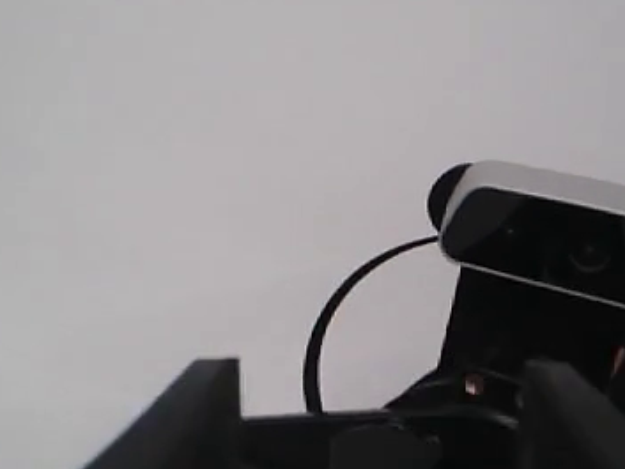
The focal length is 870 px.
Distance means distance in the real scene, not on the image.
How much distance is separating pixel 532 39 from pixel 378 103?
4.62 inches

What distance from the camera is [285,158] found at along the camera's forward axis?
64.5 centimetres

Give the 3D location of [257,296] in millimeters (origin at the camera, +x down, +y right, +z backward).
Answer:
(47, -42, -676)

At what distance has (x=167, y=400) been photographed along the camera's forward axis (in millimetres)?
103

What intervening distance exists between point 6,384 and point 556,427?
0.64 meters

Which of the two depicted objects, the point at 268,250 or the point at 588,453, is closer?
the point at 588,453

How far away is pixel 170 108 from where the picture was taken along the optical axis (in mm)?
647

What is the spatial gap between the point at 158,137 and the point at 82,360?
19.0cm

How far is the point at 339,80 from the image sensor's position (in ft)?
2.05

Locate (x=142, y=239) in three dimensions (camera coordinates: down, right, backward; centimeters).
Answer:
(0.4, -12.8, -67.6)

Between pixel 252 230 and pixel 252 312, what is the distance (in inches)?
2.55

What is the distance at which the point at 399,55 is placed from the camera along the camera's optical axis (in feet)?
2.02

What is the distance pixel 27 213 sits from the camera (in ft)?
2.24

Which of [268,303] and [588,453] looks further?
[268,303]

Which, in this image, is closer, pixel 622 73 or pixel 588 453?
pixel 588 453

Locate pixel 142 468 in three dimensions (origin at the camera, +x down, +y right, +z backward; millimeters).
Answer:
(23, -17, -89)

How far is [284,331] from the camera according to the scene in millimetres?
680

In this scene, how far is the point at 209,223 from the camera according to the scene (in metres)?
0.67

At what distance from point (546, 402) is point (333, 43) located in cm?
54.0

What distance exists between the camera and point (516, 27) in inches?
23.54

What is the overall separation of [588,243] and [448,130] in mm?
432
